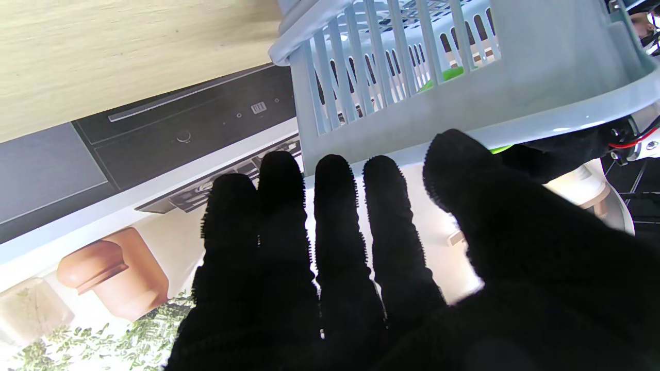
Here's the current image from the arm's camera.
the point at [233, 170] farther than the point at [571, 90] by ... 37 centimetres
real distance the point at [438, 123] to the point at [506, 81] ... 4 centimetres
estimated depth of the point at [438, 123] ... 18 centimetres
